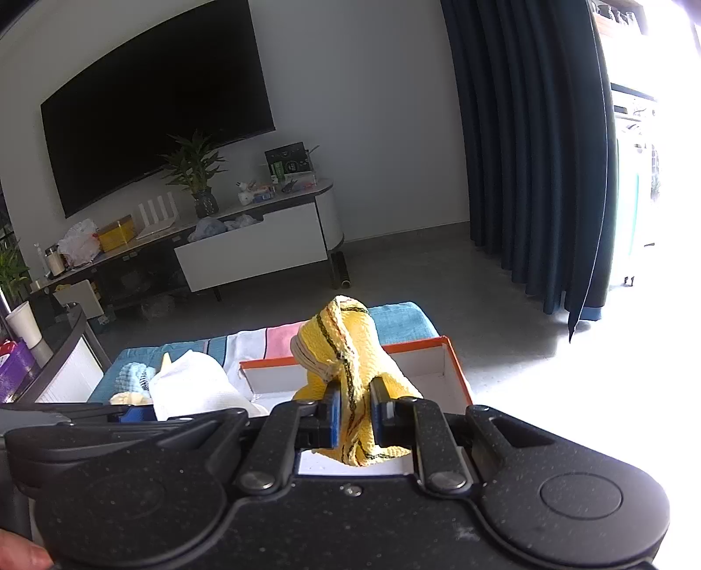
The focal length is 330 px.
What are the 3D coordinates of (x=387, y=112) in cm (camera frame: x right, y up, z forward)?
(15.7, 91.6, 132.3)

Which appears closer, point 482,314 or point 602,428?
point 602,428

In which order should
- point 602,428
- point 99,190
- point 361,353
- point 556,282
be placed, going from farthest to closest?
1. point 99,190
2. point 556,282
3. point 602,428
4. point 361,353

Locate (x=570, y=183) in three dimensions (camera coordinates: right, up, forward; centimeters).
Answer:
(60.1, 34.4, 70.9)

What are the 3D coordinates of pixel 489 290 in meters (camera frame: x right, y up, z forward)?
(0.522, 0.065, 1.179)

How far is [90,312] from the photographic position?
4.242ft

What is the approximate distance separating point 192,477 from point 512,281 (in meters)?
1.261

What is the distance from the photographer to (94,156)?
3.851 ft

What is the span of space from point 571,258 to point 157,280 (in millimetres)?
1717

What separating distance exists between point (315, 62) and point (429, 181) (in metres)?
0.811

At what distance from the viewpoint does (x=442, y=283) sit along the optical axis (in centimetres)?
128.4

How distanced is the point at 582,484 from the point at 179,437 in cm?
9.4

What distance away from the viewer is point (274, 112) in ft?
4.214

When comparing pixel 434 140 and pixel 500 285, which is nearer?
pixel 500 285

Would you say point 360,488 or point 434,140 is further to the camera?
point 434,140

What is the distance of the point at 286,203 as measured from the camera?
46.61 inches

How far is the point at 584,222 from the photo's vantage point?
2.266ft

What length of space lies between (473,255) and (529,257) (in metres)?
0.409

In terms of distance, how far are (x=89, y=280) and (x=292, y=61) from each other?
1.442 meters

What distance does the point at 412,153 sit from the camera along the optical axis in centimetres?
143.0

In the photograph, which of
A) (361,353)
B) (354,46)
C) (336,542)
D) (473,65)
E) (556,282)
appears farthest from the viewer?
(354,46)

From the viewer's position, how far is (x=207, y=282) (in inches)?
48.86

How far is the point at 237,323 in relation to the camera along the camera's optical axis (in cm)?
133.0
